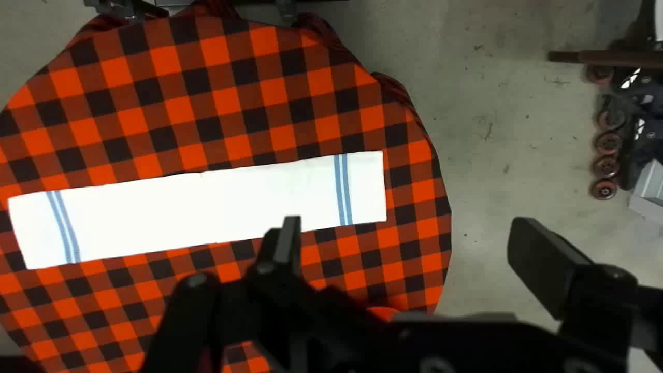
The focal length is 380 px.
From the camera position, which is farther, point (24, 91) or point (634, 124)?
point (634, 124)

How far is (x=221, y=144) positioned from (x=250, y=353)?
1.491 ft

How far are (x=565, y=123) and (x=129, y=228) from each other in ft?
5.037

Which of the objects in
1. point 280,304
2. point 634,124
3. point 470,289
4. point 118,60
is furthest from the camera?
point 470,289

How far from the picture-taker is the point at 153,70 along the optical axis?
0.609m

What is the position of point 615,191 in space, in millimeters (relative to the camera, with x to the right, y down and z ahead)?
(1149, 16, 1547)

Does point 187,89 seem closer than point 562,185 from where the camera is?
Yes

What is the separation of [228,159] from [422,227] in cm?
39.1

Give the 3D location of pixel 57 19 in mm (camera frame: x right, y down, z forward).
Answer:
(-868, -530, 1199)

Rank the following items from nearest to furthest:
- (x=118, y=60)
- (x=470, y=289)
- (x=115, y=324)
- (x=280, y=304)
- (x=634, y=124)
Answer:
(x=280, y=304)
(x=118, y=60)
(x=115, y=324)
(x=634, y=124)
(x=470, y=289)

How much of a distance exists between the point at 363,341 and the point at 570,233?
1.863 m

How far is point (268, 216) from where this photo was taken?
28.07 inches

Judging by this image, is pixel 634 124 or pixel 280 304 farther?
pixel 634 124

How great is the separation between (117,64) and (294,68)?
0.280 m

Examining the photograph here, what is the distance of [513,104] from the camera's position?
1.435 metres

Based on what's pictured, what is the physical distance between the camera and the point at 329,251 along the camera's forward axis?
2.454ft

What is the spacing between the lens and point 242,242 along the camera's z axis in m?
0.727

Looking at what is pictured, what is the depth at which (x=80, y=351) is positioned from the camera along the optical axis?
2.565 ft

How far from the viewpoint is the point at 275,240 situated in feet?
0.459

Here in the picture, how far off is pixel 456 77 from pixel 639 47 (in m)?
0.707

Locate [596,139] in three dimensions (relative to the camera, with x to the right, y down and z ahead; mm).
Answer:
(1047, -194, 1509)

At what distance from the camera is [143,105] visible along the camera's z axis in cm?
62.6

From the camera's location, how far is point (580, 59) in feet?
4.038
